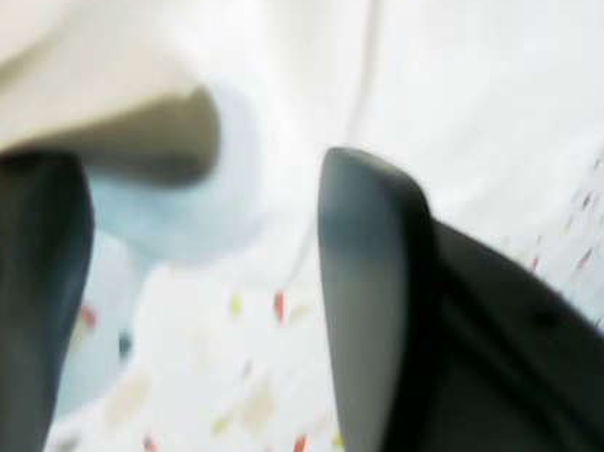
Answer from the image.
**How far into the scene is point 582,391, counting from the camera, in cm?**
7.2 cm

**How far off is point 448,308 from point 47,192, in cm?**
4.7 cm

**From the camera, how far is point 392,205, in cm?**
9.4 cm

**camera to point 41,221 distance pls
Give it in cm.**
9.0 cm

